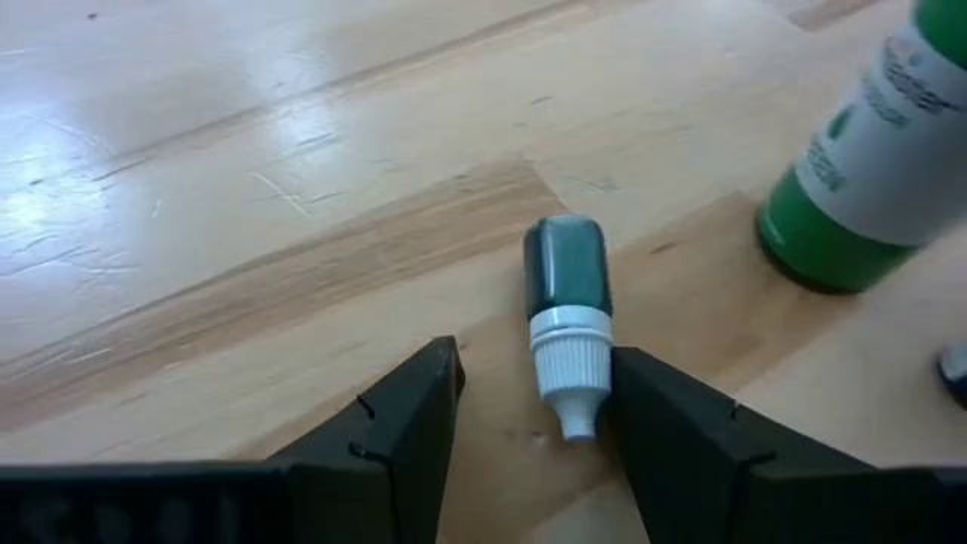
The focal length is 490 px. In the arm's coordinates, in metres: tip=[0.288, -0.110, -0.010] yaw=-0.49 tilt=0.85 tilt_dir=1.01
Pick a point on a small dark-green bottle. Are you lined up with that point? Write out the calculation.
Small dark-green bottle: pixel (567, 287)
Going straight down, the gripper lands at: (533, 362)
Offset right in the image ≈ 0.004 m
Offset up in the image ≈ 0.009 m
Image right, in the arm's axes = (cos(yaw), sin(yaw)) = (cos(-0.49), sin(-0.49)) = (0.882, -0.471)
Image up, in the arm's axes = (-sin(yaw), cos(yaw)) = (0.471, 0.882)
Move = offset right · image right + offset up · image up = 0.004 · (0.882, -0.471) + 0.009 · (0.471, 0.882) = (0.008, 0.006) m
Target = tip + move = (0.288, -0.110) + (0.008, 0.006) = (0.296, -0.104) m
Distance to move = √(0.008² + 0.006²) = 0.010 m
Lined up (within 0.02 m)? 0.010 < 0.02, so yes
